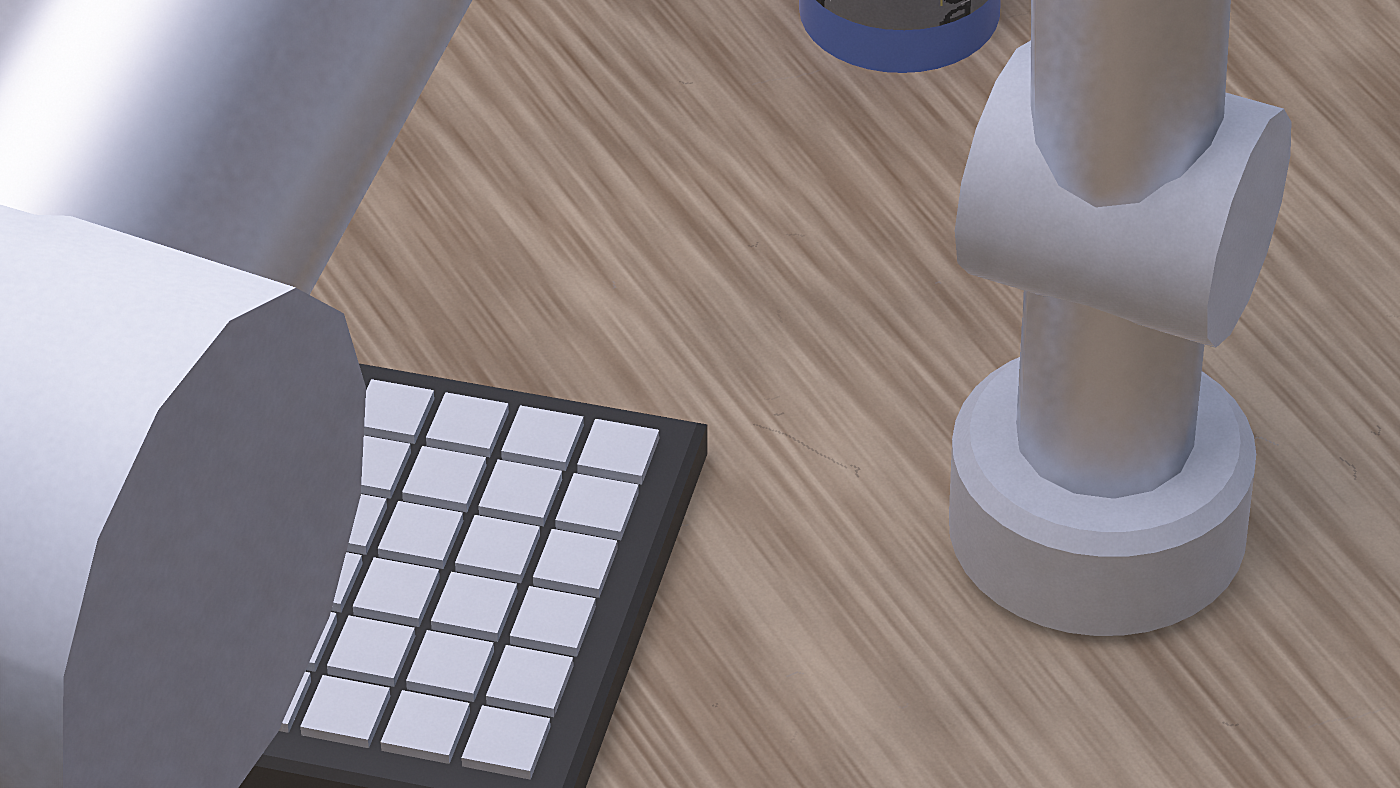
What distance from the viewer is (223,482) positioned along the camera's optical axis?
0.36m

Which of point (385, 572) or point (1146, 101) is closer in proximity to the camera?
point (1146, 101)

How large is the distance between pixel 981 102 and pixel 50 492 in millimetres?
779

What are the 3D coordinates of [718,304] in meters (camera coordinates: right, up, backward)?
(0.005, 0.023, -1.054)

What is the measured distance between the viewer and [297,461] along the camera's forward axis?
14.86 inches

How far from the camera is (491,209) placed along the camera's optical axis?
1081 millimetres

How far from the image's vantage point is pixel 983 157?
899 mm

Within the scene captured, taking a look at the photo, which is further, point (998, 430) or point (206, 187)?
point (998, 430)

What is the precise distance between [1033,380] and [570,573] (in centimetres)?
11.7

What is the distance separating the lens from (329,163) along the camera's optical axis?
0.40 m

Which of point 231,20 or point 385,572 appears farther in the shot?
point 385,572

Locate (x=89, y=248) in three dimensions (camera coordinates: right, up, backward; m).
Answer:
(-0.054, 0.013, -0.366)

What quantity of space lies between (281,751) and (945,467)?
0.608 feet

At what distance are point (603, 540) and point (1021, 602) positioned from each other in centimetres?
9.9

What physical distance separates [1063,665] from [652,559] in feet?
0.33

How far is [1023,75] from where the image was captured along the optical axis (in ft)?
2.97

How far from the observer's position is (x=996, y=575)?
0.97 m

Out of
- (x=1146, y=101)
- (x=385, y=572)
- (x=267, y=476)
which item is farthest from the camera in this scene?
(x=385, y=572)

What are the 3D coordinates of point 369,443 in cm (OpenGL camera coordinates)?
(-8.0, -1.2, -99.6)

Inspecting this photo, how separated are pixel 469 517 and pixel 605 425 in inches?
1.67

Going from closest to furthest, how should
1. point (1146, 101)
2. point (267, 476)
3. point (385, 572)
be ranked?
point (267, 476), point (1146, 101), point (385, 572)

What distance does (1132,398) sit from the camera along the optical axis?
93.3cm

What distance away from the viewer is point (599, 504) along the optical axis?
38.59 inches
